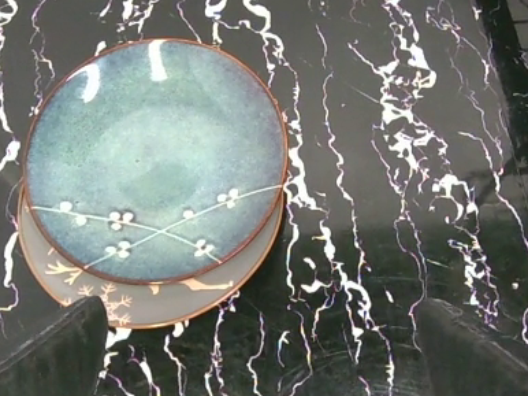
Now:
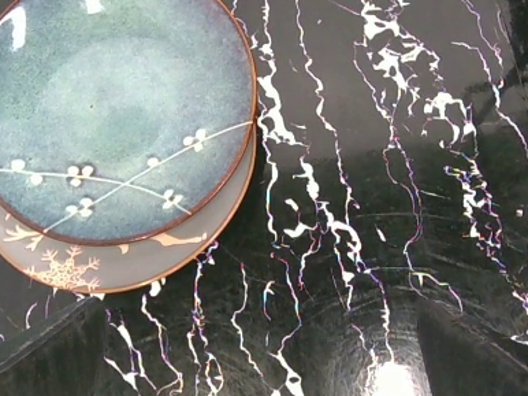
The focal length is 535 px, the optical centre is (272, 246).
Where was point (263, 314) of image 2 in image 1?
[277, 361]
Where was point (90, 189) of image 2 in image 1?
[129, 234]
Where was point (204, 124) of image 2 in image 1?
[237, 184]
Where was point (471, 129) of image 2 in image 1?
[473, 208]
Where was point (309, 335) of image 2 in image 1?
[319, 383]
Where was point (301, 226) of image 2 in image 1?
[317, 283]
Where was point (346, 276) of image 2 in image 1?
[356, 331]
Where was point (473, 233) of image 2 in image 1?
[473, 301]
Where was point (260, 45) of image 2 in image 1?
[289, 121]
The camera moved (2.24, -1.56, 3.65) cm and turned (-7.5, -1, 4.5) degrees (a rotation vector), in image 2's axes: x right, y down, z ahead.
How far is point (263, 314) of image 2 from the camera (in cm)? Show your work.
Match in image 1: (277, 361)
Lens distortion: small
Without the rotation = (277, 361) rotated by (7.5, 1, -4.5) degrees = (292, 288)
Parallax in x = 292 - 263 = 29 px
Pixels from centre = 292 - 272 = 20 px
Depth = (focal length × move right - pixels from centre × move ahead) / parallax = (535 × 2.24 - 20 × 3.65) / 29 = (1198.4 - 73) / 29 = 1125.4 / 29 = 38.8 cm
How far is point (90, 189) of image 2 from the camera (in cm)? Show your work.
Match in image 1: (129, 234)
Lens distortion: small
Without the rotation = (129, 234) rotated by (7.5, 1, -4.5) degrees = (134, 175)
Parallax in x = 134 - 90 = 44 px
Pixels from centre = 134 - 272 = -138 px
Depth = (focal length × move right - pixels from centre × move ahead) / parallax = (535 × 2.24 - (-138) × 3.65) / 44 = (1198.4 - (-503.7)) / 44 = 1702.1 / 44 = 38.7 cm
